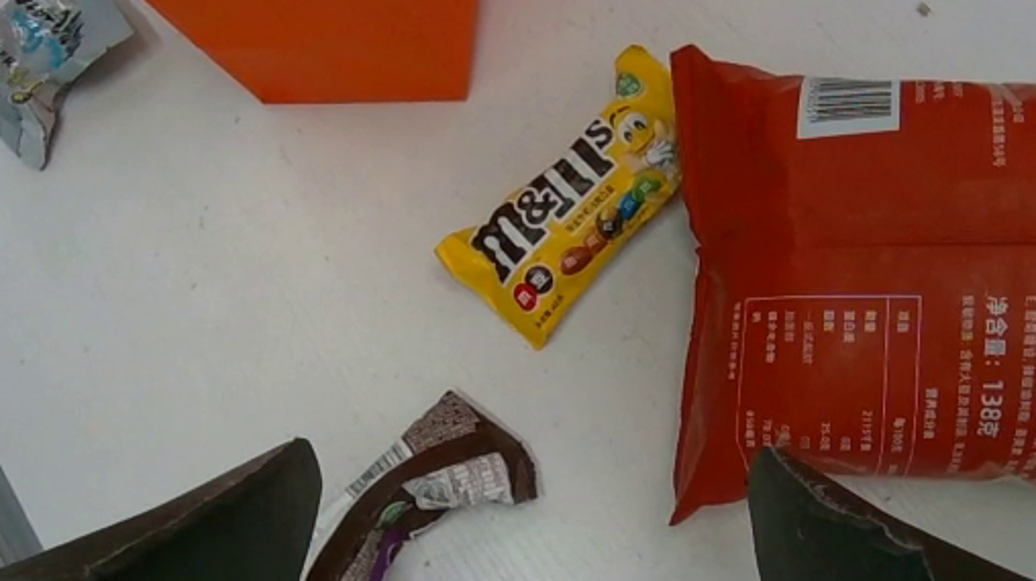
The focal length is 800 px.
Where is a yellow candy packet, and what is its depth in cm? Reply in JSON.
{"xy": [545, 243], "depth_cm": 34.1}
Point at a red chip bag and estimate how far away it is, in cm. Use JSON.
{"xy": [957, 282], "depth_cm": 24.3}
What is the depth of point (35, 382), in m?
0.405
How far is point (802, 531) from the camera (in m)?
0.119
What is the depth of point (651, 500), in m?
0.337
